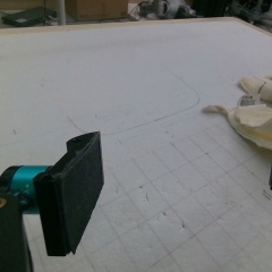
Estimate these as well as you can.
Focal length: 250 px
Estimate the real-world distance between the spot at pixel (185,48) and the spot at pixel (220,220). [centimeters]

Straight line: 30 centimeters.

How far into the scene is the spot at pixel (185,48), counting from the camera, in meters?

Somewhere near 0.38 meters.

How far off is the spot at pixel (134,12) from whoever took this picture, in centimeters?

Approximately 250 centimeters.

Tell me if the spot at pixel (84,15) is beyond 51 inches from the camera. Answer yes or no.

yes

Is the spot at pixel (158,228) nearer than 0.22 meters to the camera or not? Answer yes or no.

yes

